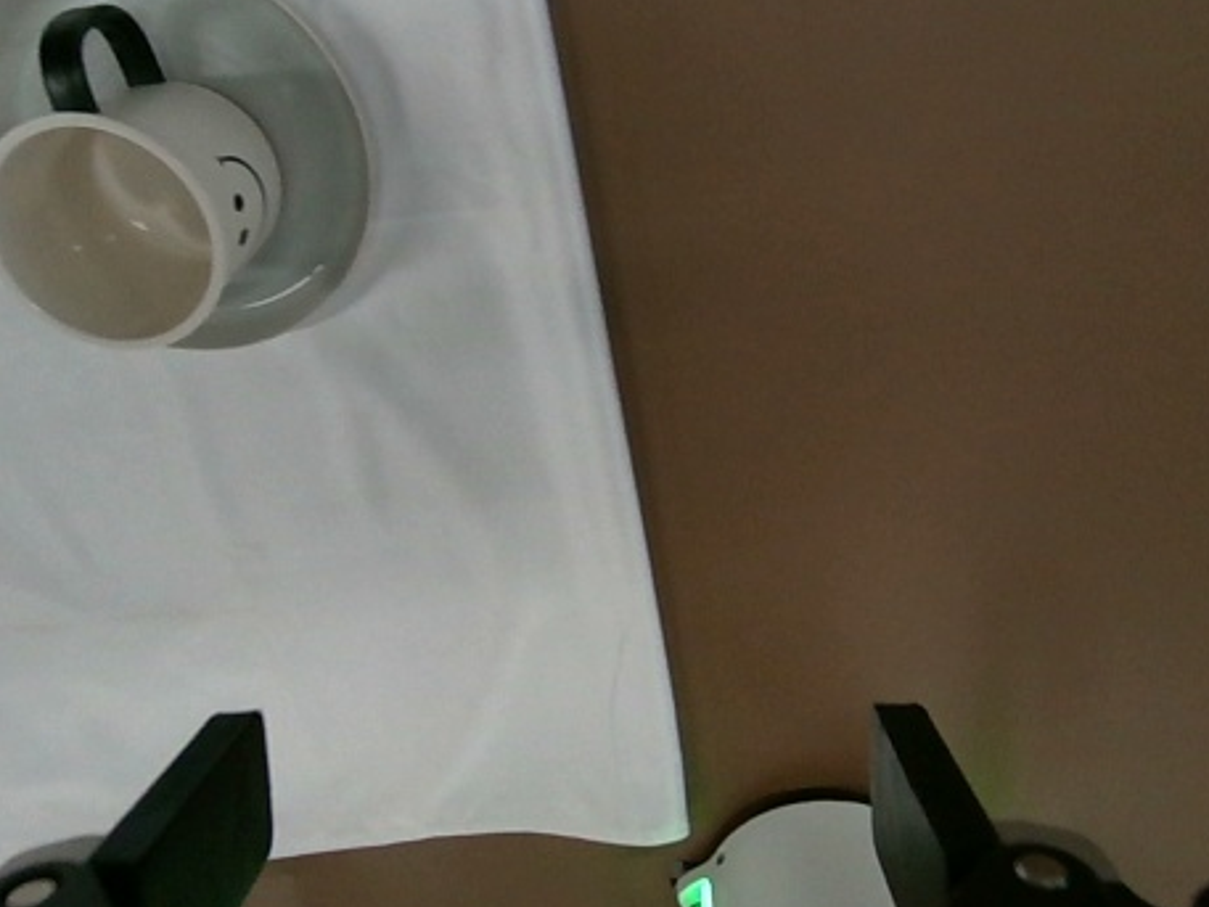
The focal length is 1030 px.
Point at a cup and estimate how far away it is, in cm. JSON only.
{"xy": [123, 210], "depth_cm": 46.6}
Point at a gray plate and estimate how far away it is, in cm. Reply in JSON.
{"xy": [223, 33], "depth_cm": 42.9}
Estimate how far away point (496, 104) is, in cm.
44.6
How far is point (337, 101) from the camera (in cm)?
43.9
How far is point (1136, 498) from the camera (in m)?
0.524
